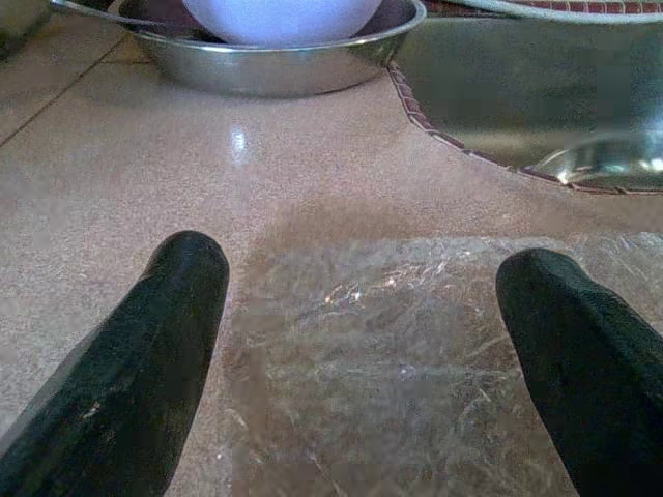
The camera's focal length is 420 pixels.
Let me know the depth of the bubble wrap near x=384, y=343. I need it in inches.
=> Roughly 4.2 inches.
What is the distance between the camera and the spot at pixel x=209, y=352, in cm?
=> That's 8.8 centimetres.
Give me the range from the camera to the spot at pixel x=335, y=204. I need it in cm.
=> 15.5 centimetres.
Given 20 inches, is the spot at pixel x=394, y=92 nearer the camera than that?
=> Yes.
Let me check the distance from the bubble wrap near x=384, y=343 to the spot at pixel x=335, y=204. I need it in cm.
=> Roughly 6.5 centimetres in a straight line.
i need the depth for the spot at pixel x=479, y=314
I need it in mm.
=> Looks like 114 millimetres.
